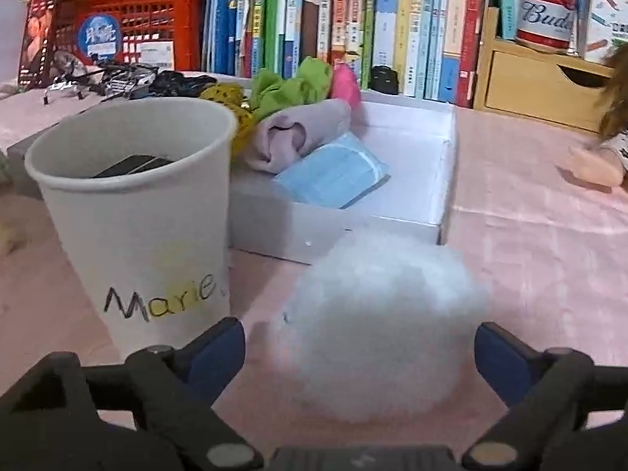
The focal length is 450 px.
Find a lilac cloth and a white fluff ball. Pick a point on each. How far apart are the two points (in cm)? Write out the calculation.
Lilac cloth: pixel (293, 132), depth ≈ 28.0 cm
White fluff ball: pixel (380, 321), depth ≈ 14.0 cm
Offset across the image ≈ 9.9 cm
Depth offset = 28.0 - 14.0 = 14.0 cm
Total distance = √(offset across the image² + depth offset²) = √(9.9² + 14.0²) = 17.1 cm
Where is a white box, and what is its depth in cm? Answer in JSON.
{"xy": [619, 17], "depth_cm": 42.4}
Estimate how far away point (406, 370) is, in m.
0.14
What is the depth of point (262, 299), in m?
0.20
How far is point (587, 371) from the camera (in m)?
0.08
